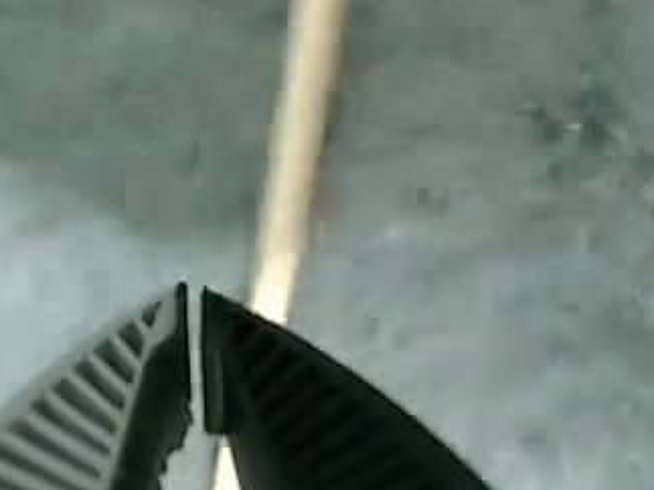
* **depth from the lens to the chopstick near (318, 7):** 12.1 centimeters
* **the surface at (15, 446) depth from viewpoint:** 9.6 centimeters
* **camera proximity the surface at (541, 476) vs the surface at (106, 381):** the surface at (106, 381)
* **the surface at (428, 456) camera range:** 9.8 centimeters
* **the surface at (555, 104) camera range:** 12.4 centimeters
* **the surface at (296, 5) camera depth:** 12.1 centimeters
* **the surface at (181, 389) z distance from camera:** 11.8 centimeters
